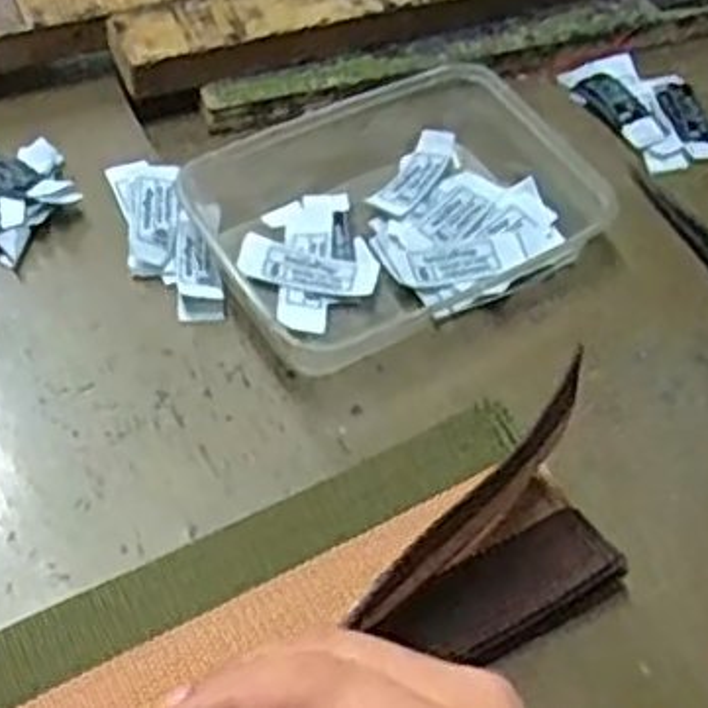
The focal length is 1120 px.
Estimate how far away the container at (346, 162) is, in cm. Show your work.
Edges: (228, 284), (556, 131)
True span ≈ 16.2 cm
Span in pixels = sqrt((556 - 228)^2 + (284 - 131)^2) = 362 px
Distance from the camera = focal length * true span / span in pixels = 1120 * 16.2 / 362 = 50.1 cm
